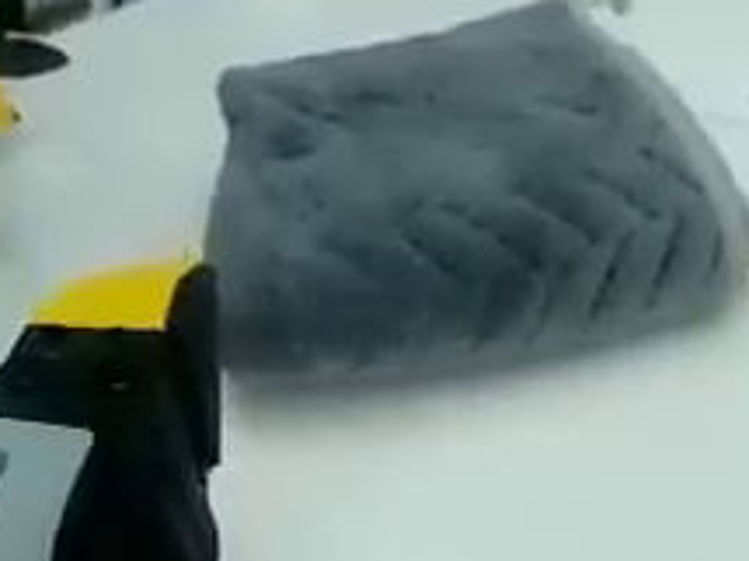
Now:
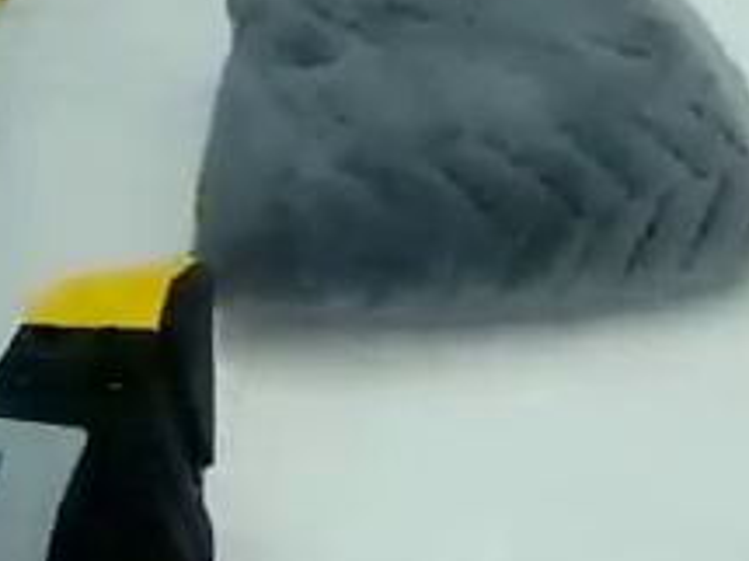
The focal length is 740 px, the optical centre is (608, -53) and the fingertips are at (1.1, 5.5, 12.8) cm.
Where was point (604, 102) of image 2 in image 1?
[555, 160]
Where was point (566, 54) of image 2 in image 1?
[520, 119]
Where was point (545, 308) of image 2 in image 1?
[517, 356]
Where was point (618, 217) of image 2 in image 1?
[579, 265]
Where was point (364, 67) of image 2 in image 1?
[341, 154]
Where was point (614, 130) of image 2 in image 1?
[568, 185]
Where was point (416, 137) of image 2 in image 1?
[388, 211]
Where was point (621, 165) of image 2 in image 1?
[580, 216]
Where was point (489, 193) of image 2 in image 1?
[451, 256]
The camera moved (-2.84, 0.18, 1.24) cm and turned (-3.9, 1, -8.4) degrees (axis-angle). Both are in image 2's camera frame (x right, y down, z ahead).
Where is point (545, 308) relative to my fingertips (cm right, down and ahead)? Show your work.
Match in image 1: (517, 356)
Lens distortion: too large to triangulate
Depth by eye: about 20.6 cm
Right of the camera: about -1.9 cm
Down from the camera: about 11.0 cm
Offset = (right, down, depth) - fingertips = (-1.9, 11.0, 20.6) - (1.1, 5.5, 12.8) = (-3.0, 5.5, 7.8) cm
Between the fingers? no
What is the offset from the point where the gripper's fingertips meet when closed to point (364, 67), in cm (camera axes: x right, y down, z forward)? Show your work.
Match in image 1: (341, 154)
Lens distortion: too large to triangulate
Depth by eye: about 23.3 cm
Right of the camera: about -8.1 cm
Down from the camera: about 4.0 cm
Offset = (right, down, depth) - fingertips = (-8.1, 4.0, 23.3) - (1.1, 5.5, 12.8) = (-9.2, -1.5, 10.5) cm
Between the fingers? no
